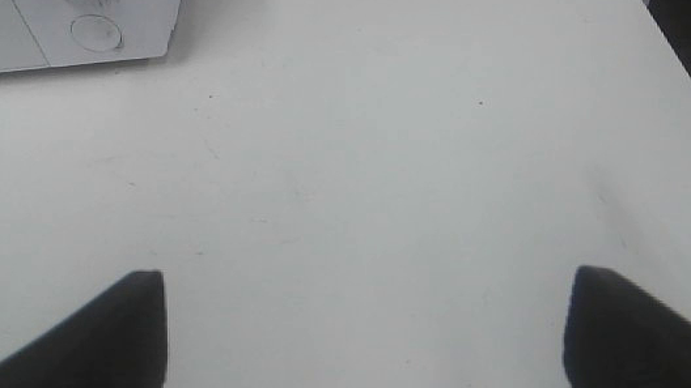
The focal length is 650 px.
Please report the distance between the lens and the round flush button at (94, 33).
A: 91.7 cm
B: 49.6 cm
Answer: B
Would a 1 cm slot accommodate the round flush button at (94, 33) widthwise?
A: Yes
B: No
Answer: B
